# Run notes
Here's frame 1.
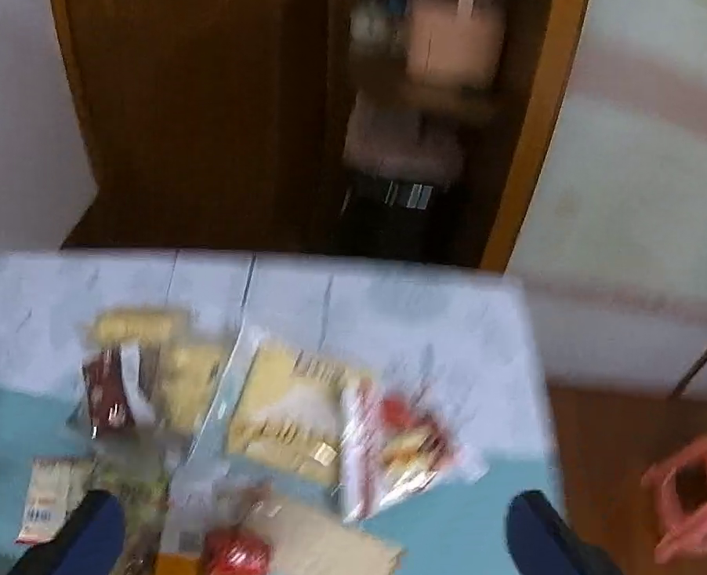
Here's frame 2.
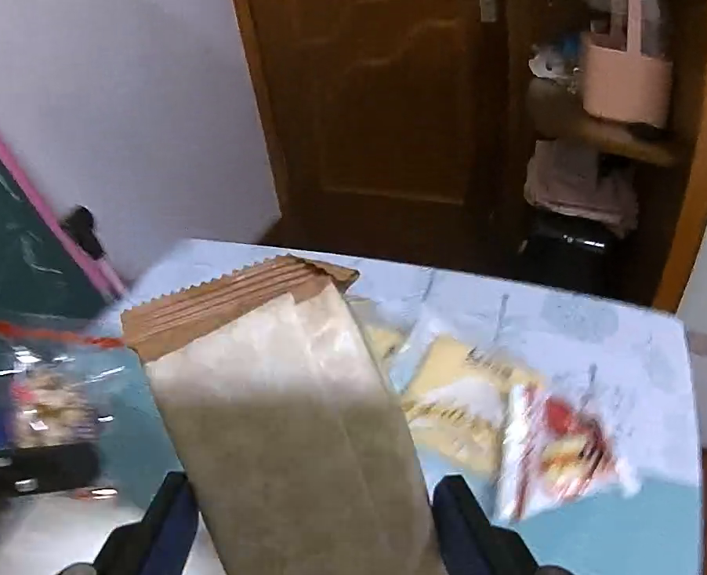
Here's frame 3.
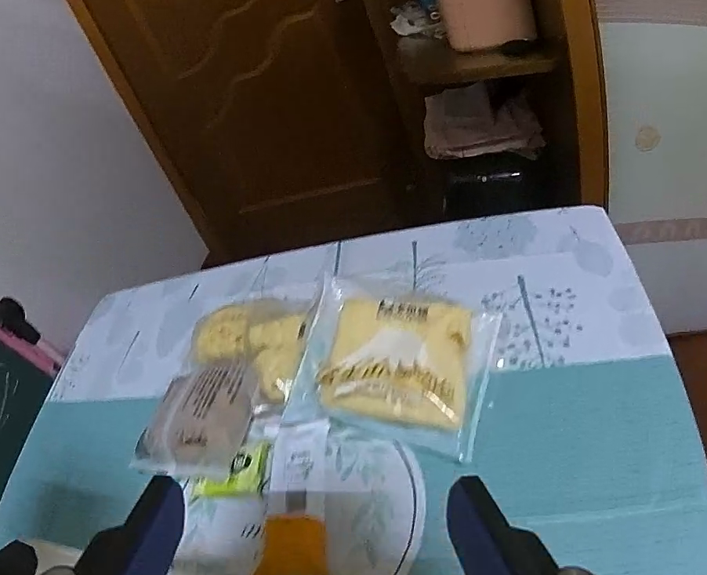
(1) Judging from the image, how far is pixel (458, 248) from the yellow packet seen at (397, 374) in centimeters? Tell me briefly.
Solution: 19.6 cm
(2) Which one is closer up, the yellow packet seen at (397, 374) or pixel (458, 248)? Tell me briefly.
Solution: Should be the yellow packet seen at (397, 374).
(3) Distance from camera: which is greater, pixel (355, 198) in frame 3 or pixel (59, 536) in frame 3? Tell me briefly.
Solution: Probably pixel (355, 198) in frame 3.
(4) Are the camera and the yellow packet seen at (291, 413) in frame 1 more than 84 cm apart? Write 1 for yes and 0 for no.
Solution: 0
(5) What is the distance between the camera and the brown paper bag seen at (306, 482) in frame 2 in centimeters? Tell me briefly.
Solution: Maybe 10.3 cm.
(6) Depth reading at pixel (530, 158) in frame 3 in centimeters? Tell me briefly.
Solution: Looks like 105.8 cm.
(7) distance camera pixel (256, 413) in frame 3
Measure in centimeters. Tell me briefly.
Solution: Depth: 35.0 cm.
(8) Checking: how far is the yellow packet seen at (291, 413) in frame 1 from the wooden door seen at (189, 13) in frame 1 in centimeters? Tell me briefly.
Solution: Roughly 129.7 cm.
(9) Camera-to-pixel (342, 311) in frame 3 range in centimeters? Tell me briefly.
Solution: Looks like 37.5 cm.
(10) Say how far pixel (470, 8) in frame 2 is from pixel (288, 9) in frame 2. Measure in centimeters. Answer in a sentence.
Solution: My estimate is 56.9 cm.
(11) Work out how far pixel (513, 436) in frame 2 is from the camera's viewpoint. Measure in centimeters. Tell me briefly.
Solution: About 31.1 cm from the camera.
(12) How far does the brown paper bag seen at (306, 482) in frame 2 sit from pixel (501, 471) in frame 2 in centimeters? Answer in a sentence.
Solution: It comes to 25.1 cm.
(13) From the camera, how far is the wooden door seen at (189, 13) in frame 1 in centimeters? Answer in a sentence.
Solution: That's 117.5 cm.
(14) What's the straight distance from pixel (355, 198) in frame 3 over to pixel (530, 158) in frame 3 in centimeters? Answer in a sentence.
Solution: It comes to 71.6 cm.
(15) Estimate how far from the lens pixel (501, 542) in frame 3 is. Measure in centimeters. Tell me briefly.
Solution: 8.1 cm.
